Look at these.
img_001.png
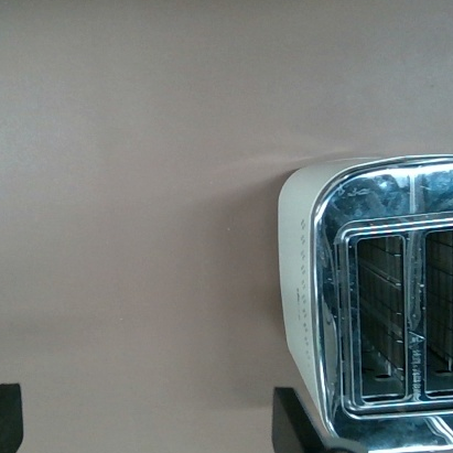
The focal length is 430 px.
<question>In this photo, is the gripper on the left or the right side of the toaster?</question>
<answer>left</answer>
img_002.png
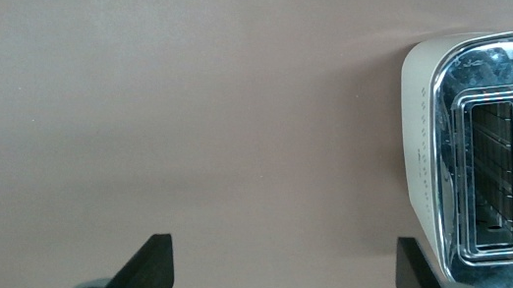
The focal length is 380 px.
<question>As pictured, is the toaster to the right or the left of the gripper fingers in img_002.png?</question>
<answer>right</answer>
